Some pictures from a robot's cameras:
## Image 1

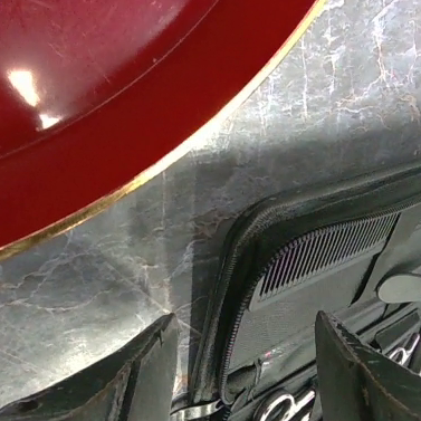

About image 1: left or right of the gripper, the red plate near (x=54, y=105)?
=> left
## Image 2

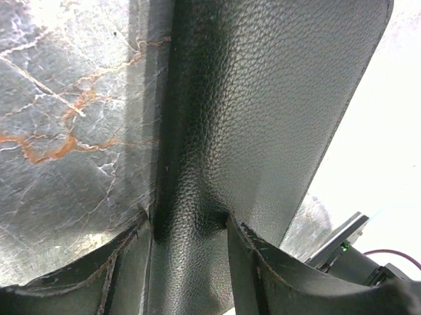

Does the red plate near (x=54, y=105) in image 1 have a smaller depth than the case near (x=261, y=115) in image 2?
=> yes
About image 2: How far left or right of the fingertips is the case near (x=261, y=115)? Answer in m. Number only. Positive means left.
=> -0.033
